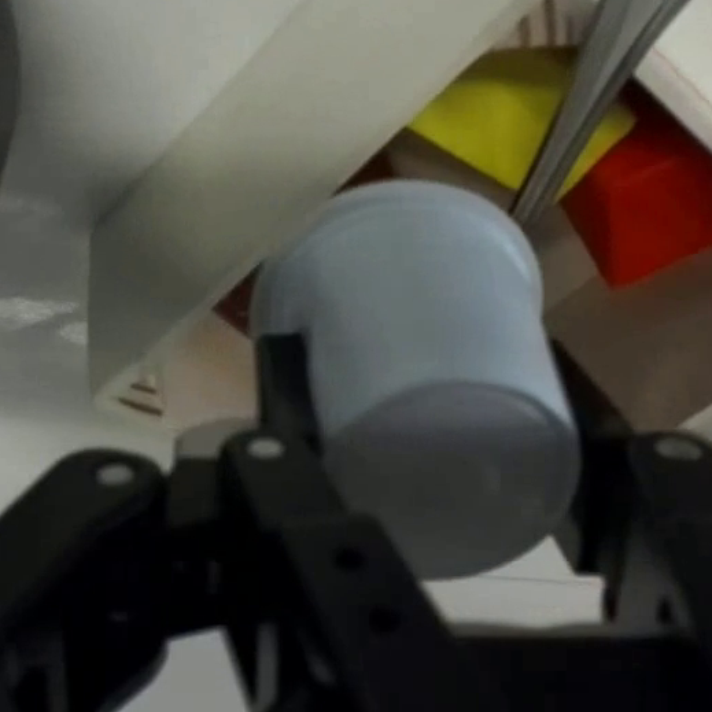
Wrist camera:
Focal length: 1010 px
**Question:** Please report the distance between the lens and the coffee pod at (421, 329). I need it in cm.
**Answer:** Approximately 14.6 centimeters

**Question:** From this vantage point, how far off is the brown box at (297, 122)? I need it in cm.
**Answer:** Approximately 21.4 centimeters

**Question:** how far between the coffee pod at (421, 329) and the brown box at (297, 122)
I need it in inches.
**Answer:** Approximately 3.2 inches

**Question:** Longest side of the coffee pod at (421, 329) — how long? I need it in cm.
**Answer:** Approximately 6.6 centimeters

